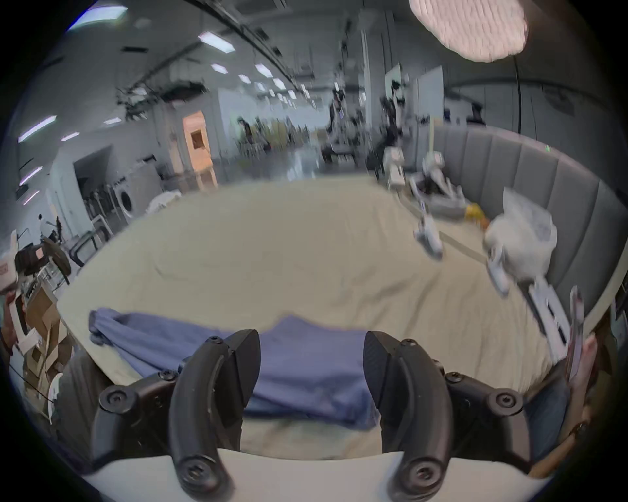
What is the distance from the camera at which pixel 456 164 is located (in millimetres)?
664

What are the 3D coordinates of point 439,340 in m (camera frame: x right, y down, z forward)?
(0.205, 0.147, 0.237)

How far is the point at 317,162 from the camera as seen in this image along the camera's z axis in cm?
402.0

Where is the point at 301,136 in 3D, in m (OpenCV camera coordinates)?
(-0.442, -4.018, 5.722)

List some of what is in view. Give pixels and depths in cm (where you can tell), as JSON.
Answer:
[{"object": "grey padded headboard", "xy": [544, 190]}, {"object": "shirt", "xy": [298, 370], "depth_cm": 22.5}]

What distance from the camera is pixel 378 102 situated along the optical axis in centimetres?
402.6

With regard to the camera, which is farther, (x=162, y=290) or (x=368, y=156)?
(x=368, y=156)

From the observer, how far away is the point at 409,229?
50.2cm

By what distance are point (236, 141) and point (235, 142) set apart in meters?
0.103

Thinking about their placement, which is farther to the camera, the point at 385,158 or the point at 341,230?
the point at 385,158

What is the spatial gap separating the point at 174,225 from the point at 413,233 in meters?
0.913

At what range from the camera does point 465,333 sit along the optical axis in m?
0.233

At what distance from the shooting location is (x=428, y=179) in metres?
0.660

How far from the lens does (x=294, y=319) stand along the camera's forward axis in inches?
11.84

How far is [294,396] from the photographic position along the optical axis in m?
0.196

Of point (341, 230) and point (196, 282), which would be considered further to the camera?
point (341, 230)

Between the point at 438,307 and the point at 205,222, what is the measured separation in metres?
0.776

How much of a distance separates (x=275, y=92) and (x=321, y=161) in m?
3.832
